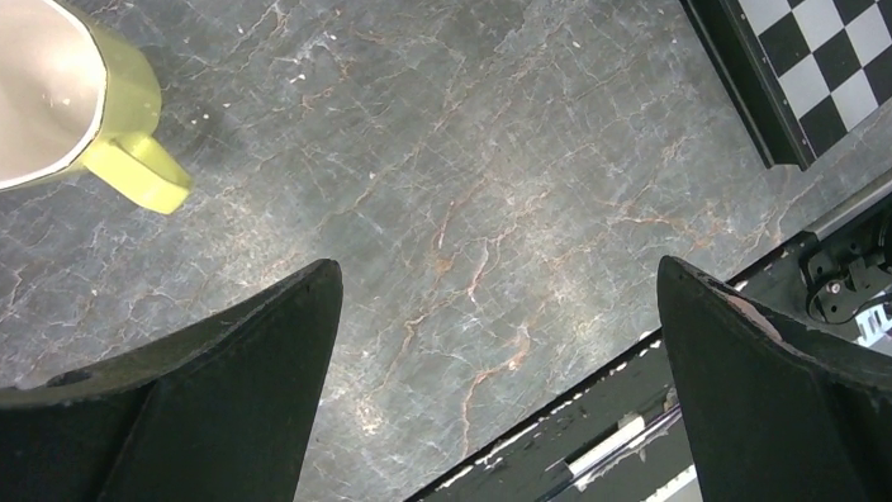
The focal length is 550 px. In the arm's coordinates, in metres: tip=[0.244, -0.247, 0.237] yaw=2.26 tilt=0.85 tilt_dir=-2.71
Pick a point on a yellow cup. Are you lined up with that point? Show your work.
Yellow cup: pixel (57, 83)
Where the gripper would land if lowered straight down: (406, 205)
Error right in the picture: about -0.190 m
Error up in the picture: about 0.074 m
Picture right, in the arm's axes = (cos(yaw), sin(yaw)) = (cos(2.26), sin(2.26)) = (-0.636, 0.772)
Picture up, in the arm's axes = (-sin(yaw), cos(yaw)) = (-0.772, -0.636)
Move = error right * picture right + error up * picture up = -0.190 * (-0.636, 0.772) + 0.074 * (-0.772, -0.636) = (0.064, -0.194) m
New position = tip + move = (0.244, -0.247) + (0.064, -0.194) = (0.308, -0.441) m
Length of the move = sqrt(0.064^2 + (-0.194)^2) = 0.204 m
Lined up (within 0.02 m)? 0.204 >= 0.02, so no
